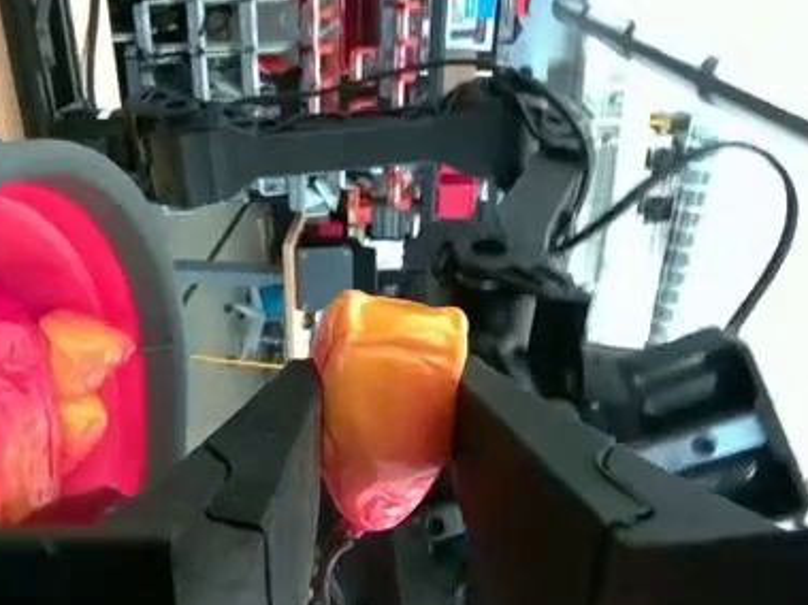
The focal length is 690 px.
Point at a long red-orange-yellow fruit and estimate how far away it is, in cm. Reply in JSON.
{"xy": [384, 403], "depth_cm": 9.7}
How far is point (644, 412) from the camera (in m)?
0.198
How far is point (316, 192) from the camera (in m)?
2.223
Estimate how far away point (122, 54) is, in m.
2.081
